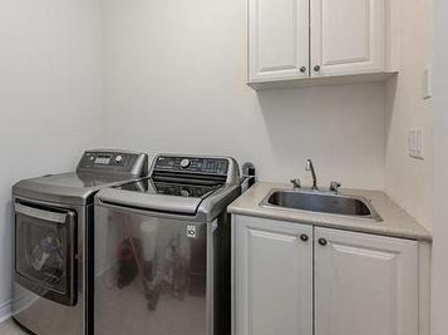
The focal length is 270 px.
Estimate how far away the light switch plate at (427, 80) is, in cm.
104.5
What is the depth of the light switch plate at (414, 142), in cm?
114.6
